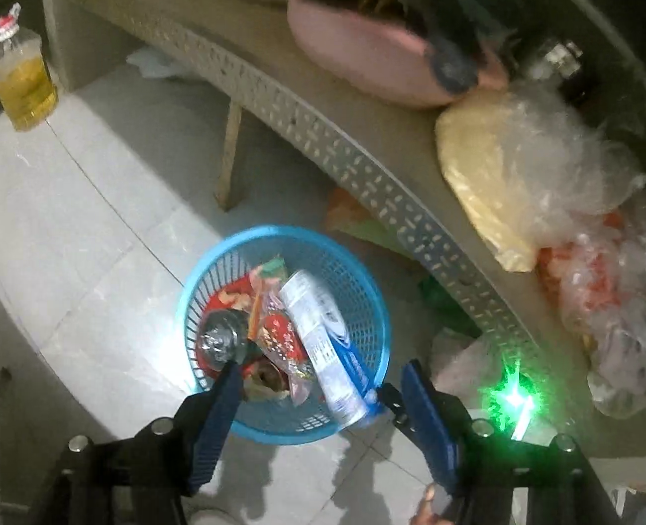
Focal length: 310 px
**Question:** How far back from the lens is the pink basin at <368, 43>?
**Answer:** approx. 18.8 cm

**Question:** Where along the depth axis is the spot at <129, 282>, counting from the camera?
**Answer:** approx. 46.6 cm

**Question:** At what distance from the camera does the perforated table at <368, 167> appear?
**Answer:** approx. 24.8 cm

